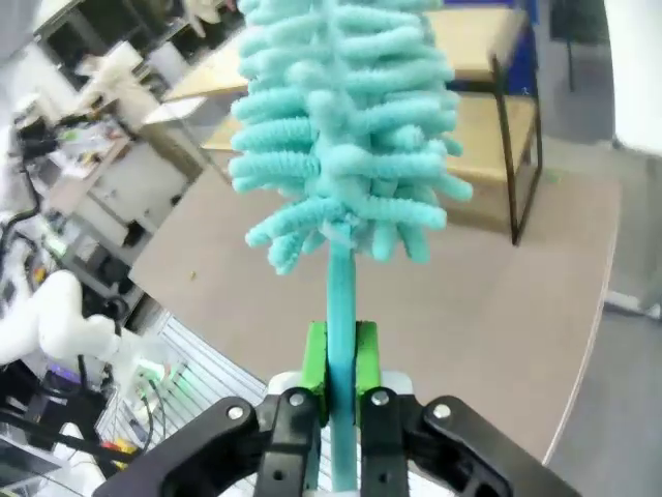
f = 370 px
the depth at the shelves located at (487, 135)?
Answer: Its depth is about 53 cm.
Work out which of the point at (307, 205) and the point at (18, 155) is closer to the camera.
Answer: The point at (307, 205) sits closer.
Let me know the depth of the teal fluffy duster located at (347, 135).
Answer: Roughly 10 cm.
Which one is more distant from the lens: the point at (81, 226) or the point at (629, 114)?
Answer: The point at (81, 226) lies farther out.
